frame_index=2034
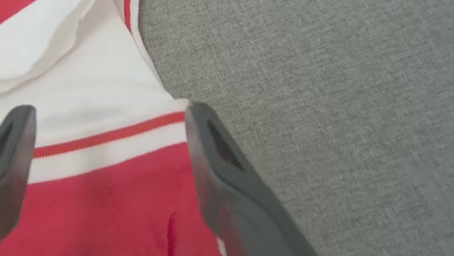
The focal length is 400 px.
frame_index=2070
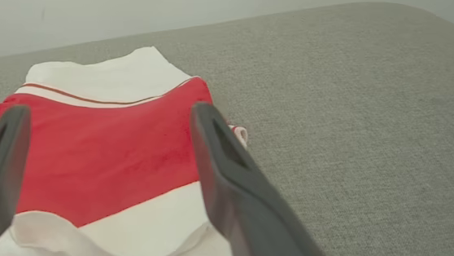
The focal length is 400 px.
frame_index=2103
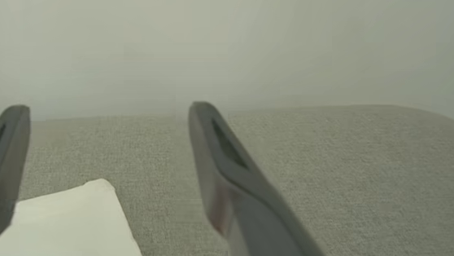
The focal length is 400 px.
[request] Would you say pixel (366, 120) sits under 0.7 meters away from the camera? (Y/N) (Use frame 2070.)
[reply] Y
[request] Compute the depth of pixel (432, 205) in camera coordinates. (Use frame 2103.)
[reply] 0.302 meters
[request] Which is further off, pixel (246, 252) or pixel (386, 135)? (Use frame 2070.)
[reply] Pixel (386, 135)
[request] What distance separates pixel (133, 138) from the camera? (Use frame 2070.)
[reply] 0.263 meters
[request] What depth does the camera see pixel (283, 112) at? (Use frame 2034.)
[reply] 0.144 meters
